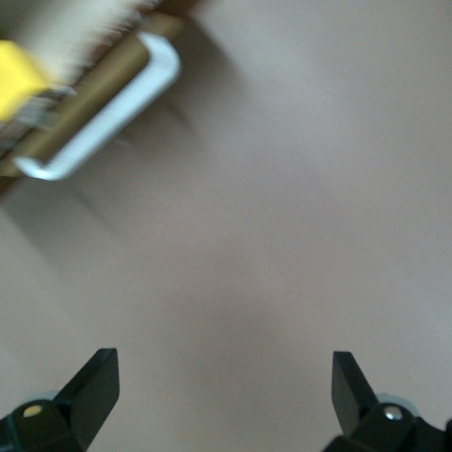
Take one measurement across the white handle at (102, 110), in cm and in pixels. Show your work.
Physical span ~ 17.5 cm
Edge pixels: (36, 177), (170, 44)
Span in pixels = sqrt((170 - 36)**2 + (177 - 44)**2) = 189 px
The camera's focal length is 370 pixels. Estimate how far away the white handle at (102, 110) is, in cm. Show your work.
Distance = focal length * physical span / span in pixels = 370 * 17.5 / 189 = 34.3 cm
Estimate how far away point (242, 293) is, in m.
0.489
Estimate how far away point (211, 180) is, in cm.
47.3
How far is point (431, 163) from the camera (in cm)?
45.9
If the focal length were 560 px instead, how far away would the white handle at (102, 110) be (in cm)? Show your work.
Distance = focal length * physical span / span in pixels = 560 * 17.5 / 189 = 51.9 cm
